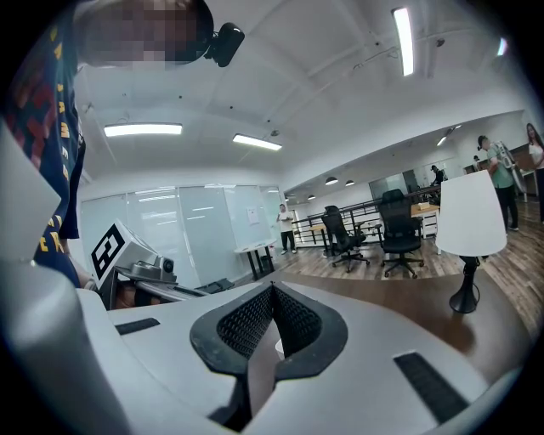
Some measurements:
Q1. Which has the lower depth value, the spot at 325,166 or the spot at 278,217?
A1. The spot at 325,166.

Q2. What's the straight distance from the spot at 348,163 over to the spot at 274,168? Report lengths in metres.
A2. 2.4 meters.

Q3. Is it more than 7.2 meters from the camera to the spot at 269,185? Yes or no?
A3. No.

